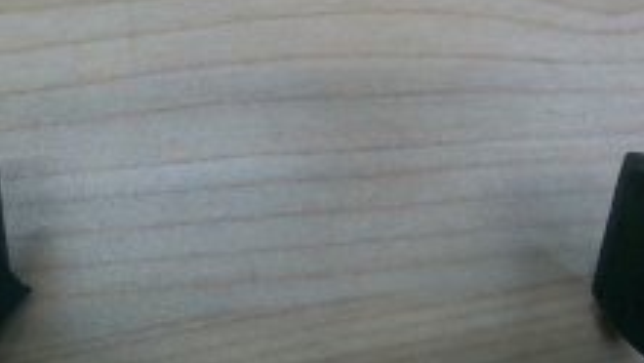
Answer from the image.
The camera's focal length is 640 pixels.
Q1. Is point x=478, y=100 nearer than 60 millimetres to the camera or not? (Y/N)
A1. N

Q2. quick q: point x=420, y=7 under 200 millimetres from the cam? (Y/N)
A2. Y

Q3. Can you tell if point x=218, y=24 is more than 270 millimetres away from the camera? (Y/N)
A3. N

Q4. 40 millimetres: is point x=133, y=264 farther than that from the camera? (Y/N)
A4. Y

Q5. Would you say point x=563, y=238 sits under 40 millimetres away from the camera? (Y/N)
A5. N

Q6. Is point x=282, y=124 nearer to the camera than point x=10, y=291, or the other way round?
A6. point x=10, y=291

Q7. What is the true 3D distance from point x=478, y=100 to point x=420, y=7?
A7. about 22 millimetres

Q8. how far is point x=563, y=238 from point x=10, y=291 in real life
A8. about 88 millimetres

